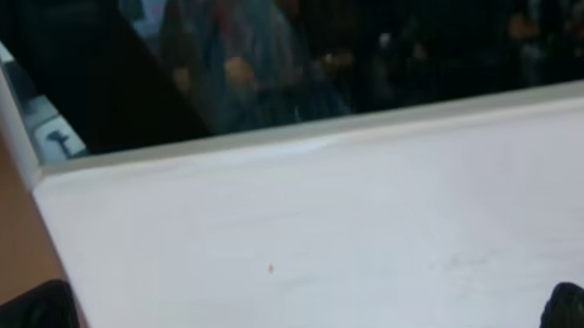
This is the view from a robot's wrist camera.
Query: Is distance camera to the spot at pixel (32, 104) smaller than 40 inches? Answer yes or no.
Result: yes
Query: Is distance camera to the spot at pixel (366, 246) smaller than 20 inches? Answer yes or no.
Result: no
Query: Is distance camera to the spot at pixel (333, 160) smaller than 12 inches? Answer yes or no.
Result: no
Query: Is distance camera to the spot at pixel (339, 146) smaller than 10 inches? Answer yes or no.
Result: no
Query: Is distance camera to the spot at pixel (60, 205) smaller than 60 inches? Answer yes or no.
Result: yes
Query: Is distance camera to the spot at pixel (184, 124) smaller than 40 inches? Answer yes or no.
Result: yes
